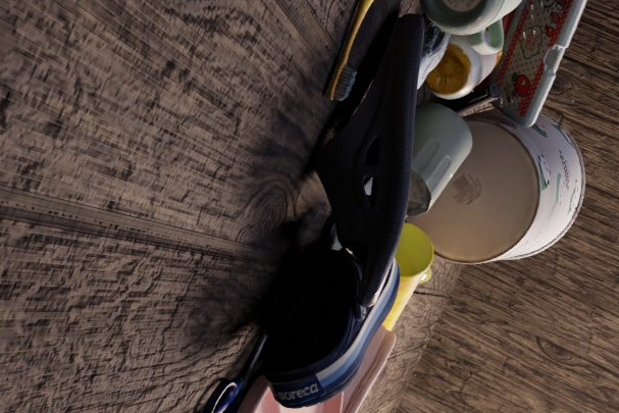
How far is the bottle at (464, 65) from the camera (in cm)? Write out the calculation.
Opposite edges: (496, 22), (449, 100)
True span across the line of sight ≈ 10.2 cm
Span in pixels = √((496 − 449)² + (100 − 22)²) = 91 px
Focal length ≈ 940 px
Distance = focal length × true span / span in pixels = 940 × 10.2 / 91 = 105.4 cm
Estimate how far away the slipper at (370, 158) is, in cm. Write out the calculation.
Opposite edges: (398, 18), (366, 306)
True span across the line of sight ≈ 25.4 cm
Span in pixels = √((398 − 366)² + (306 − 18)²) = 290 px
Distance = focal length × true span / span in pixels = 940 × 25.4 / 290 = 82.3 cm
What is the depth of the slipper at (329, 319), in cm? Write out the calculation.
Opposite edges: (355, 258), (281, 405)
True span across the line of sight ≈ 15.4 cm
Span in pixels = √((355 − 281)² + (405 − 258)²) = 165 px
Distance = focal length × true span / span in pixels = 940 × 15.4 / 165 = 87.7 cm
